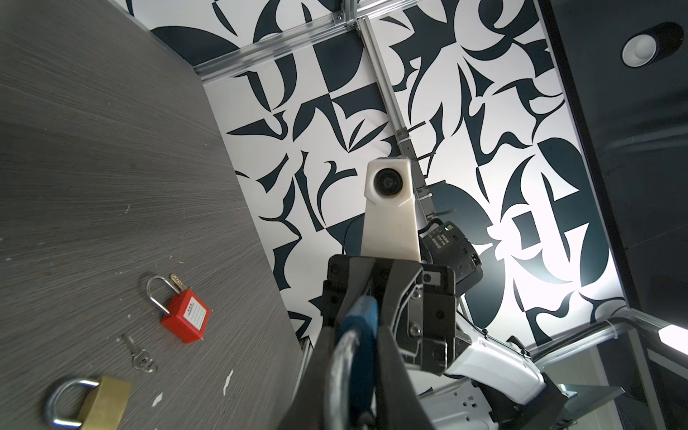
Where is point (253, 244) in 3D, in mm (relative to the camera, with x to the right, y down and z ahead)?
(-232, 86, 565)

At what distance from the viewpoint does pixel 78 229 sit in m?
0.221

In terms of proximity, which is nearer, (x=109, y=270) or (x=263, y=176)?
(x=109, y=270)

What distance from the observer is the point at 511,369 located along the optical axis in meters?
0.325

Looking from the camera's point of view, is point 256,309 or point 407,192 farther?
point 256,309

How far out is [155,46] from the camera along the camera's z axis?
44.7 centimetres

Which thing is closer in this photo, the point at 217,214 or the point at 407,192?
the point at 407,192

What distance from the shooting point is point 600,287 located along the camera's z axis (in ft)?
2.342

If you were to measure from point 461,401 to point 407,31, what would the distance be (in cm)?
79.3

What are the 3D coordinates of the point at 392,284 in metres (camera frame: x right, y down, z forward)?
(0.025, 0.046, 0.151)

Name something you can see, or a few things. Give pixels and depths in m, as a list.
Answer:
- loose key (140, 356): 0.234 m

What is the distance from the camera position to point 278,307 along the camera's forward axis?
0.575 m

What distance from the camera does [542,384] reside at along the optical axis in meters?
0.342

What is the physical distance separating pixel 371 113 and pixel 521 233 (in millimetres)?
541

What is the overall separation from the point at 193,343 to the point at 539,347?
885 mm

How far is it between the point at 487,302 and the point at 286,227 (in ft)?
2.025

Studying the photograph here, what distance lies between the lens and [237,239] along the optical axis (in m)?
0.495

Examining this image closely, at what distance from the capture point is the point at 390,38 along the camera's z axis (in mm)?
668
